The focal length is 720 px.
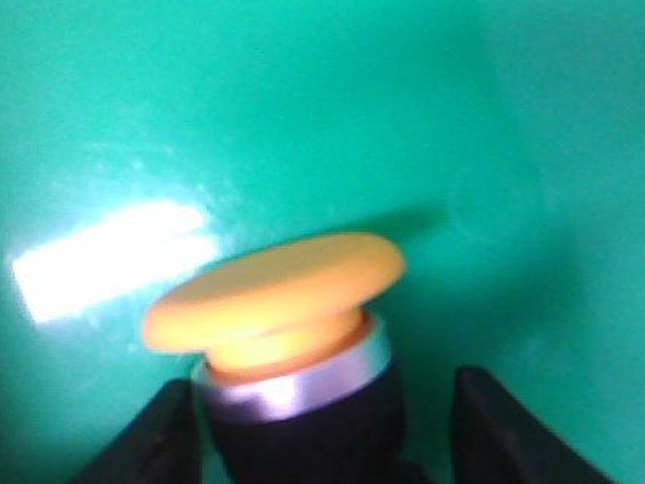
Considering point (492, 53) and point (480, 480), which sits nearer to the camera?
point (480, 480)

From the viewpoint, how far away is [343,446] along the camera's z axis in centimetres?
9.6

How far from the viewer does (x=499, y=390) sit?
10.6 cm

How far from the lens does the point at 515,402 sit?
101mm

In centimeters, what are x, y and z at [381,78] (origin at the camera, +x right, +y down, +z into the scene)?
(1.1, -2.9, 13.1)

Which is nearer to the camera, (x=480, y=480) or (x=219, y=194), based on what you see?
(x=480, y=480)

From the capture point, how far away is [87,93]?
128 millimetres

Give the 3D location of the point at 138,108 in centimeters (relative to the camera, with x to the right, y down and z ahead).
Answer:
(-3.3, -2.4, 12.9)

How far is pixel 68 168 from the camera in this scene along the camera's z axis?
5.07 inches

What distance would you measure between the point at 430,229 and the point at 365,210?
0.041 feet

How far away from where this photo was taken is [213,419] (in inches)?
4.01

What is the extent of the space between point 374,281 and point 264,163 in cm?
4.0

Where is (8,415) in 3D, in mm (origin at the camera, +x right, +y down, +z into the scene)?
(-56, 31, 131)

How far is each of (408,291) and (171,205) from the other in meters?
0.046

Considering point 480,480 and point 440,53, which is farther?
point 440,53

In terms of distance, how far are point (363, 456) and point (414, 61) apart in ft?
0.233

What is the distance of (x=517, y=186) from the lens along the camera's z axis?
0.438 ft

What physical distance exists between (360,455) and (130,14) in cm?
8.5

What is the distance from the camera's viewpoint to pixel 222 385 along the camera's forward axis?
0.097m

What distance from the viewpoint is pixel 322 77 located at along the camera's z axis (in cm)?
13.0

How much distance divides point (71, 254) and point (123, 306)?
0.013 meters
